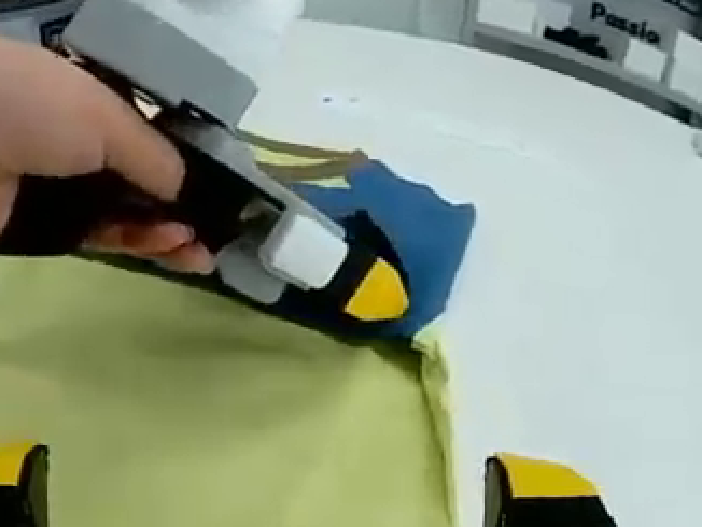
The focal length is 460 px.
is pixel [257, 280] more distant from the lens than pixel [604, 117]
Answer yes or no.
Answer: no
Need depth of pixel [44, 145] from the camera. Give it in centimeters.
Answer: About 9.7 centimetres from the camera.
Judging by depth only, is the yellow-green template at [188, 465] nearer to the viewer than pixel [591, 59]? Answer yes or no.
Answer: yes
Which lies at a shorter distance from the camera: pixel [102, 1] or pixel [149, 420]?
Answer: Pixel [102, 1], by the look of it.
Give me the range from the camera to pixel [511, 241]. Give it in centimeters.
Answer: 31.6 centimetres, roughly.
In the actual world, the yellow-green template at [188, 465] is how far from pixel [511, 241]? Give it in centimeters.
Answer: I'd say 25.7 centimetres.
